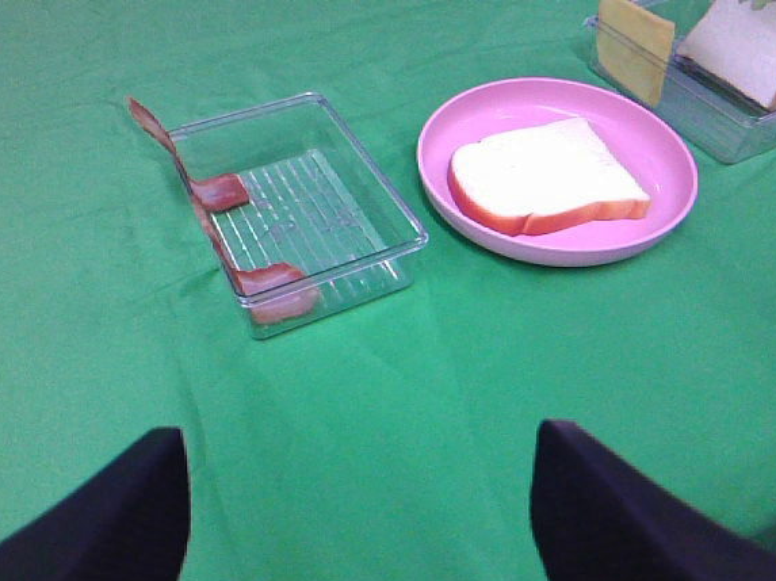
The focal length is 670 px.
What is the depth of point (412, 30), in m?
0.707
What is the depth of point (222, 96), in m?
0.628
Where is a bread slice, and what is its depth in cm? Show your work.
Position in the image: (545, 179)
Opposite edges: (452, 193), (620, 165)
Size in pixels = √((620 - 452)² + (193 - 165)²) = 170 px
Actual size ≈ 13.2 cm
Distance = focal length · actual size / size in pixels = 670 · 13.2 / 170 = 52.0 cm
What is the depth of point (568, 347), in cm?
43.8
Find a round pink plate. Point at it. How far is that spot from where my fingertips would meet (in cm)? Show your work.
Where the fingertips would meet: at (357, 470), depth ≈ 12.1 cm
Round pink plate: at (656, 156), depth ≈ 54.1 cm
Forward = object depth - fingertip depth = 54.1 - 12.1 = 42.0 cm
Right of the fingertips ≈ 24.0 cm
Down from the fingertips ≈ -14.3 cm
Total distance = √(forward² + right² + down²) = √(42.0² + 24.0² + (-14.3)²) = 50.4 cm
